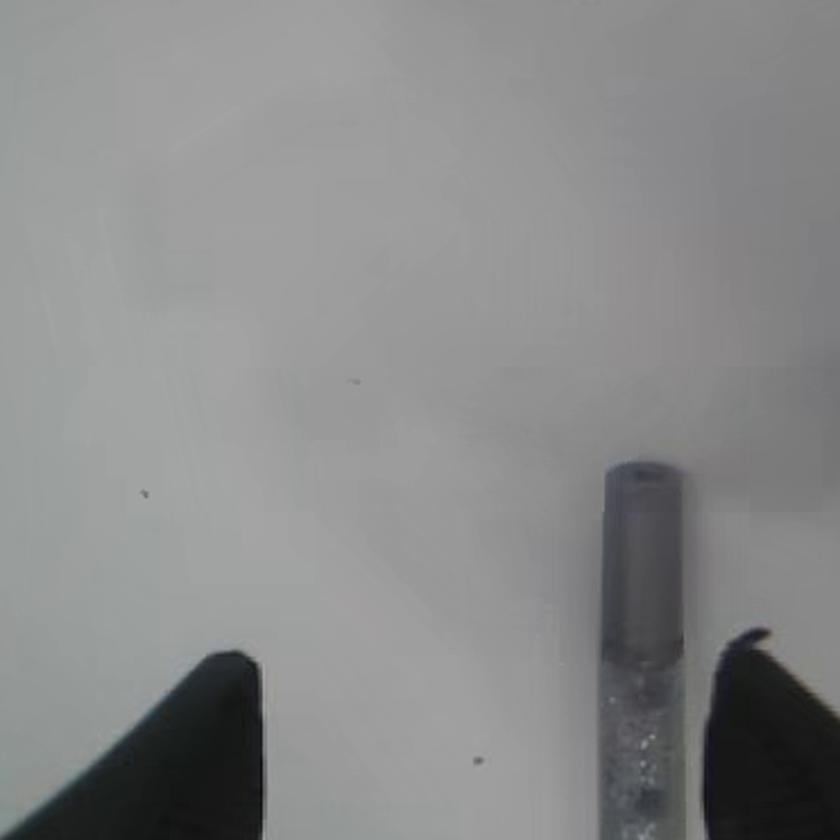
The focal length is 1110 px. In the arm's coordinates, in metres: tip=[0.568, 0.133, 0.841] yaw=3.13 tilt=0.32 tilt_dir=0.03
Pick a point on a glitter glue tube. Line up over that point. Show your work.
Glitter glue tube: at (644, 691)
Where the gripper would land: (610, 485)
Gap right in the image ≈ 0.008 m
Gap up in the image ≈ -0.034 m
Image right, in the arm's axes = (cos(yaw), sin(yaw)) = (cos(3.13), sin(3.13)) = (-1.000, 0.012)
Image up, in the arm's axes = (-sin(yaw), cos(yaw)) = (-0.012, -1.000)
Move = gap right · image right + gap up · image up = 0.008 · (-1.000, 0.012) + (-0.034) · (-0.012, -1.000) = (-0.008, 0.034) m
Target = tip + move = (0.568, 0.133) + (-0.008, 0.034) = (0.560, 0.167) m
Distance to move = √((-0.008)² + 0.034²) = 0.035 m
Already lined up (within 0.02 m)? 0.035 ≥ 0.02, so no
